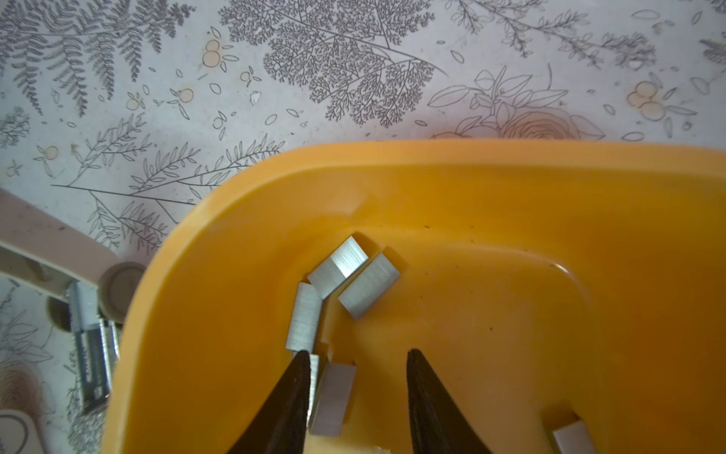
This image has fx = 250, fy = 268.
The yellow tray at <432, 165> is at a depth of 5.6 cm.
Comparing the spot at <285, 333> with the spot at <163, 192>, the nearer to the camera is the spot at <285, 333>.
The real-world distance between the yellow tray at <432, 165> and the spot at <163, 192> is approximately 14.7 cm.
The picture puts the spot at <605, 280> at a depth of 9.7 cm.
